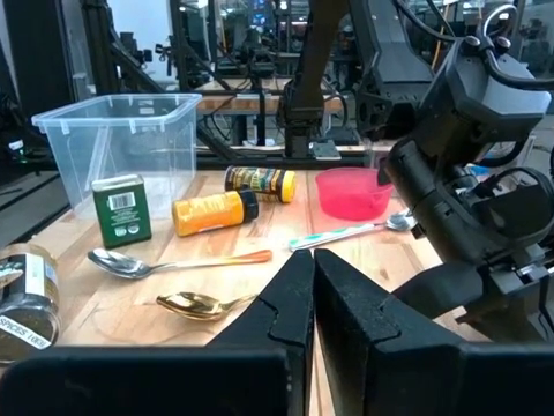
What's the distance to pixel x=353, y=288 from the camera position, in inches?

3.1

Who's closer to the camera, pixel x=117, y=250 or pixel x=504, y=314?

pixel x=504, y=314

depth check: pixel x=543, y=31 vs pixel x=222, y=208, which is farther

pixel x=543, y=31

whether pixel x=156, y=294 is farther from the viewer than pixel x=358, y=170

No.

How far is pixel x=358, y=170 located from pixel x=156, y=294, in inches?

14.7

